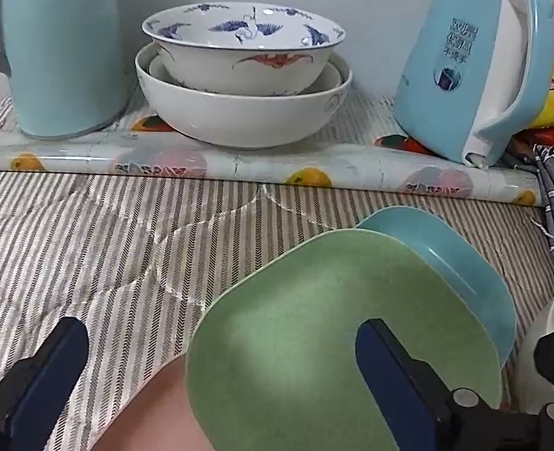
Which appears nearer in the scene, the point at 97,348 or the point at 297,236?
the point at 97,348

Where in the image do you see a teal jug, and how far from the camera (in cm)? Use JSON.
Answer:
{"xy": [56, 29], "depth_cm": 23.2}

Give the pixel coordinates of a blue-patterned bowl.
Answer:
(246, 47)

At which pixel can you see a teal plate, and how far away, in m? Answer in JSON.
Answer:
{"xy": [448, 261], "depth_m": 0.258}

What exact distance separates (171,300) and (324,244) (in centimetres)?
10.5

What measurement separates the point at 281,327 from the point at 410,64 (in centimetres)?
31.6

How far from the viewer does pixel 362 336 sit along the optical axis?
108 millimetres

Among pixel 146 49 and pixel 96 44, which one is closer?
pixel 96 44

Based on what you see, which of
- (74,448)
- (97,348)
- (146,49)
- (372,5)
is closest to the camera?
(74,448)

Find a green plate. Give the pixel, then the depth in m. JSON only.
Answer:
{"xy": [318, 375], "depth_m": 0.172}

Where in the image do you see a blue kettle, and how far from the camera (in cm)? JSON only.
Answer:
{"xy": [478, 65], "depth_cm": 28.2}

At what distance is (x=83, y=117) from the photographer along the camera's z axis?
0.30 meters

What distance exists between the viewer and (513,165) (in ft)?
1.21

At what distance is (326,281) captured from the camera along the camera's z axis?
19.3 centimetres

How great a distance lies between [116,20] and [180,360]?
0.991 ft

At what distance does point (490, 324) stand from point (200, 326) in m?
0.21

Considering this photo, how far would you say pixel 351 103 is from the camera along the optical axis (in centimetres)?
41.3

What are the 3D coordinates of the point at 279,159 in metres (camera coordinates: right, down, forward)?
(0.003, -0.053, 0.296)

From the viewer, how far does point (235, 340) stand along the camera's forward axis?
169 millimetres

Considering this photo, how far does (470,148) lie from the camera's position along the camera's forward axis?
12.93 inches

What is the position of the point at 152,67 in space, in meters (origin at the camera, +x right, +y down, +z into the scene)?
(-0.107, -0.140, 0.288)

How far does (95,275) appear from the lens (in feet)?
0.74

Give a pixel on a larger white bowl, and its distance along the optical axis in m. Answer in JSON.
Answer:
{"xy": [240, 112], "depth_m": 0.247}
